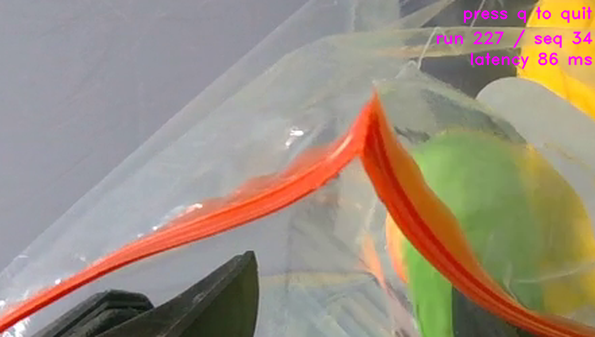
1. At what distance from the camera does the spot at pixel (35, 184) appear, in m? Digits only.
0.436
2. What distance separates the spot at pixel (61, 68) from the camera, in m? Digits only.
0.415
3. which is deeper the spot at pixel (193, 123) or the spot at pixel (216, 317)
spot at pixel (193, 123)
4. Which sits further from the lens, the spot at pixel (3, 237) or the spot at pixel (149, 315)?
spot at pixel (3, 237)
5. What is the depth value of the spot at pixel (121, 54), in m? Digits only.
0.430
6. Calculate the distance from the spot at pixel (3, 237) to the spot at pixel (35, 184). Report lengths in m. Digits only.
0.045
